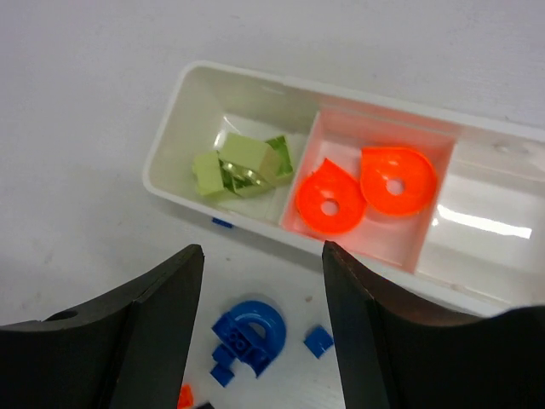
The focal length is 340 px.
Of the lime green square lego at (250, 153) and the long white plastic tray at (470, 253), the object farther from the gripper's fingertips is the long white plastic tray.
Which way the orange round lego at (398, 183) moves to reach the lime green square lego at (250, 153), left or right in the image: left.
For the orange round lego at (398, 183) versus the long white plastic tray at (470, 253) in the camera frame, the vertical direction is up.
